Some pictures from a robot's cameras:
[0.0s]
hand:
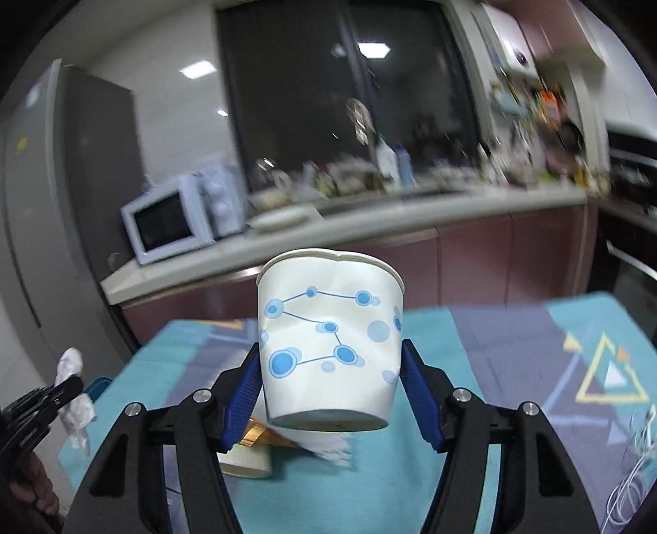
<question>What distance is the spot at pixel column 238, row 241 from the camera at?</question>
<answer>approximately 0.727 meters</answer>
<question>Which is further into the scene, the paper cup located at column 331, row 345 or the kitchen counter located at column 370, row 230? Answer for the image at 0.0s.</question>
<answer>the kitchen counter</answer>
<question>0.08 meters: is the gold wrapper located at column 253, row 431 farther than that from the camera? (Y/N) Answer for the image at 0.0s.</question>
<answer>Y</answer>
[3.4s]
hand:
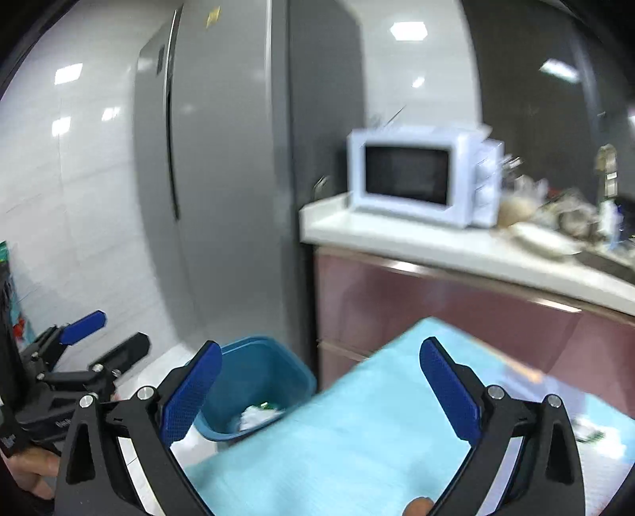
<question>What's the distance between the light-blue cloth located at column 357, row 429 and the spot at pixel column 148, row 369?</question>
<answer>approximately 1.455 meters</answer>
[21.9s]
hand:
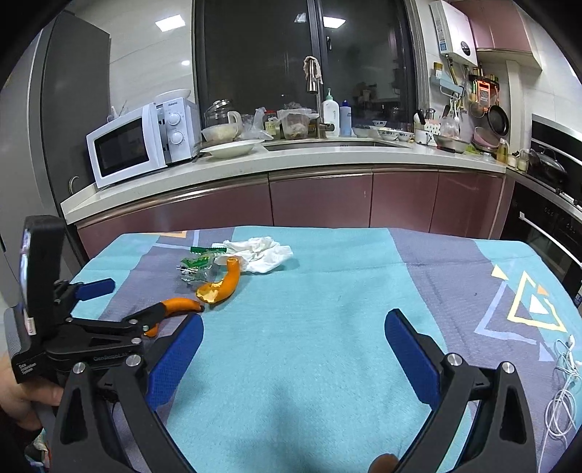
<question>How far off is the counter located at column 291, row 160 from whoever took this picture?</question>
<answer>approximately 0.589 meters</answer>
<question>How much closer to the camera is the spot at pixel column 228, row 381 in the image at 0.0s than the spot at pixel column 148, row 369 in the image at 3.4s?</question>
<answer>1.041 meters</answer>
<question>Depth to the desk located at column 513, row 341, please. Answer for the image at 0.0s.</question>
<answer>approximately 0.262 meters</answer>
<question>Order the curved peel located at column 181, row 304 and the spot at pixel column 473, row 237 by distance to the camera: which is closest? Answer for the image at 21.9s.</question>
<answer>the curved peel located at column 181, row 304</answer>
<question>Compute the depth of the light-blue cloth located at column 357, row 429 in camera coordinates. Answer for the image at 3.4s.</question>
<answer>approximately 0.226 meters</answer>
